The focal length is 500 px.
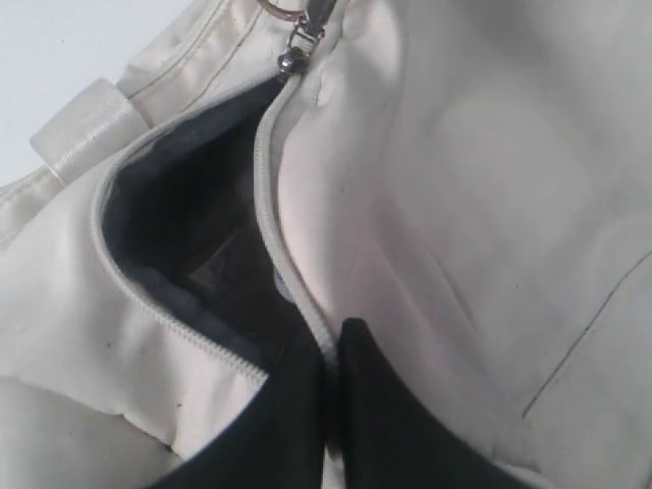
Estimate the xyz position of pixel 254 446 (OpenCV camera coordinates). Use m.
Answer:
(-0.009, 0.030, 0.068)

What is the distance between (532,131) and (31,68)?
14.24 inches

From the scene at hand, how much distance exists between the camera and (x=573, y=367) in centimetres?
23.1

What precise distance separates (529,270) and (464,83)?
0.092 m

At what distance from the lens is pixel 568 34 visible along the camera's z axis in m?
0.235

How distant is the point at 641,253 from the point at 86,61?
0.395 meters

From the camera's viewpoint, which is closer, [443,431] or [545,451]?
[443,431]

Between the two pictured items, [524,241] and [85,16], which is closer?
[524,241]

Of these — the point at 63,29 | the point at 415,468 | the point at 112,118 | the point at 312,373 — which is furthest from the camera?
the point at 63,29

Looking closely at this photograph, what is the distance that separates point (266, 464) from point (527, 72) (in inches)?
8.99

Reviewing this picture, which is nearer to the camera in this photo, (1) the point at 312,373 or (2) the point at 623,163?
(1) the point at 312,373

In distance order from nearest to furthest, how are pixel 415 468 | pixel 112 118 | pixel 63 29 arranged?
pixel 415 468
pixel 112 118
pixel 63 29

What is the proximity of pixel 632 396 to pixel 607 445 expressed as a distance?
2.6cm

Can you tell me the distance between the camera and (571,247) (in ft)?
0.793

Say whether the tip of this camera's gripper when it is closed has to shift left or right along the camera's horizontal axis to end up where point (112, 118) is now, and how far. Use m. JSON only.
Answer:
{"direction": "left", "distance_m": 0.086}

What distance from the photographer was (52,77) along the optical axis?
0.383 meters

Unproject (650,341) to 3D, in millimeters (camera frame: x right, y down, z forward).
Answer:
(153, 56, 238)

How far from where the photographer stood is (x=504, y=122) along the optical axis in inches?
9.36

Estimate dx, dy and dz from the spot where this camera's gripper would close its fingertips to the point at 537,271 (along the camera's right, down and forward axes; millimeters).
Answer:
(98, -9, 115)

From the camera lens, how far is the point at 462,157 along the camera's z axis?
23.2 cm

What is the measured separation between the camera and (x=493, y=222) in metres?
0.230

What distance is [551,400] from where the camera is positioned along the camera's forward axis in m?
0.226

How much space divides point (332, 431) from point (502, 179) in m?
0.164

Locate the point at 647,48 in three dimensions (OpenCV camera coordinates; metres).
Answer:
(0.149, -0.080, 0.234)

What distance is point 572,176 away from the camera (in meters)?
0.242

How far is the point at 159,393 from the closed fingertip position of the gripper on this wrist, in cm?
5.3

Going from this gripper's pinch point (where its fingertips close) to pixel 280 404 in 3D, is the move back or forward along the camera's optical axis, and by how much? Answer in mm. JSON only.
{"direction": "back", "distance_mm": 40}
